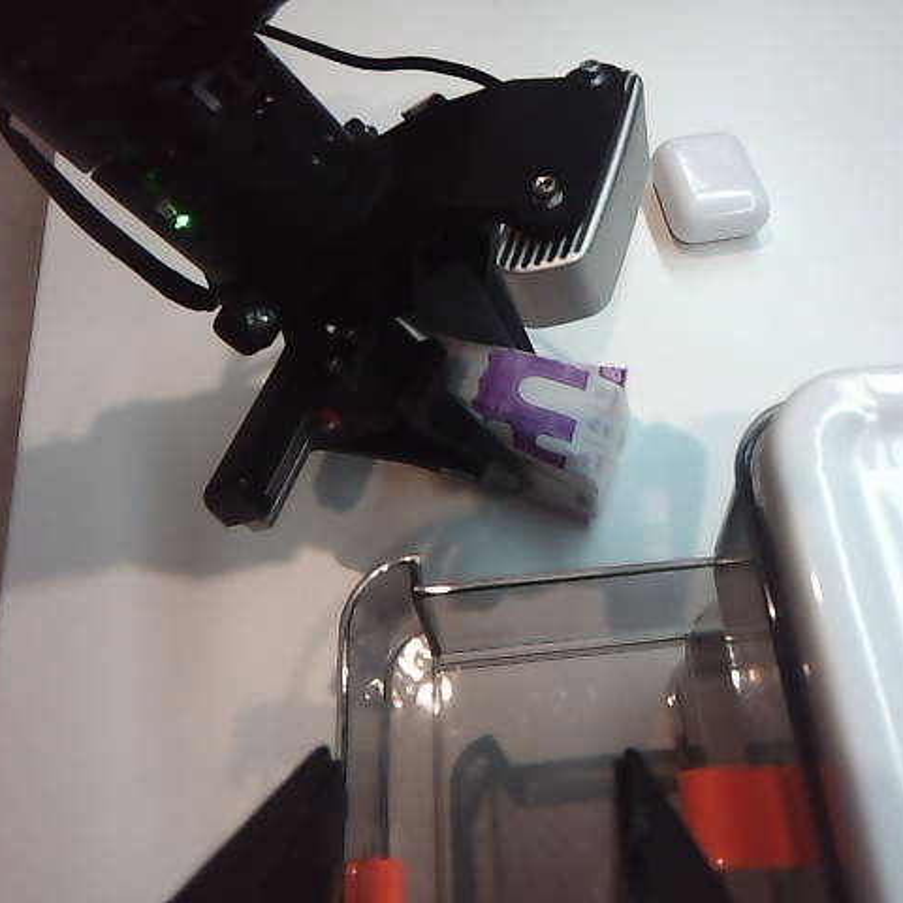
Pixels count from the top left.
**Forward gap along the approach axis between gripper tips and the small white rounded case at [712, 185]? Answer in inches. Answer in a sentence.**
The small white rounded case at [712, 185] lies ahead of the gripper tips, along the gripper axis, by 12.3 in.

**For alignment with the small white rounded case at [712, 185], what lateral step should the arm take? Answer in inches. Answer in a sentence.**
The TCP must translate sideways to align with the small white rounded case at [712, 185], by 2.6 in to the right.

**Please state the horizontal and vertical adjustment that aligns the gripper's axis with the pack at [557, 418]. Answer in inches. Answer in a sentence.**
To line the gripper up with the pack at [557, 418] in its own frame, it should move 0.1 in to the right and 1.9 in down.

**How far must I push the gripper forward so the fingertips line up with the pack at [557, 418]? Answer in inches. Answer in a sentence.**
The fingertips would draw level with the pack at [557, 418] after a forward move of 6.6 in.

